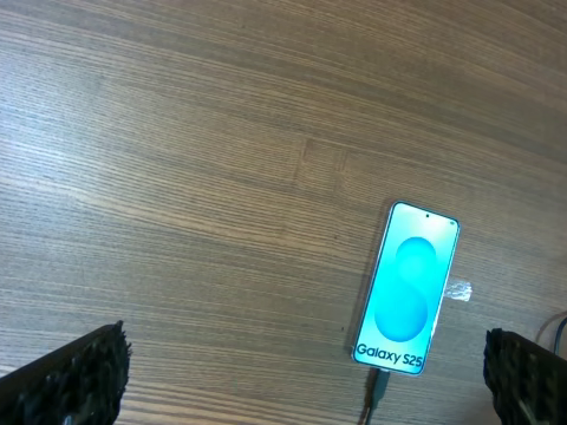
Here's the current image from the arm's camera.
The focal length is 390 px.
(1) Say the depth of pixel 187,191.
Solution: Somewhere near 31 cm.
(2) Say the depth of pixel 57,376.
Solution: Somewhere near 7 cm.
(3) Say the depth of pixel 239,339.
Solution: Somewhere near 32 cm.
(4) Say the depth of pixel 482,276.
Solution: Somewhere near 36 cm.
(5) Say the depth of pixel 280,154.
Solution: Somewhere near 33 cm.
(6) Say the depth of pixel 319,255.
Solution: Somewhere near 33 cm.
